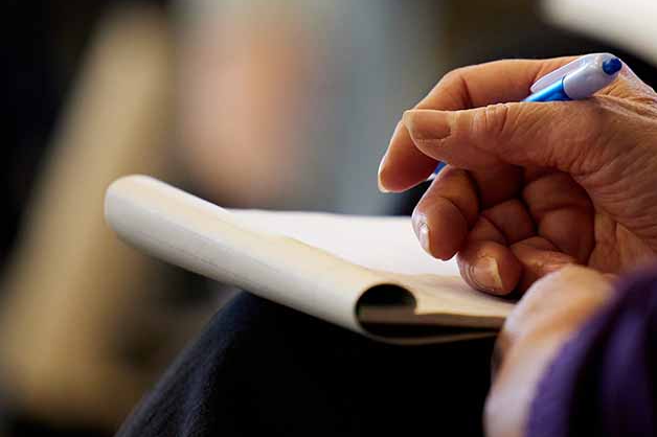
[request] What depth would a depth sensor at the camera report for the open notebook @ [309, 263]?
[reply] approx. 79.5 cm
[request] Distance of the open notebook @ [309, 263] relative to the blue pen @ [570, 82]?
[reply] approx. 14.2 cm
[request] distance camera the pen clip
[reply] approx. 86.9 cm
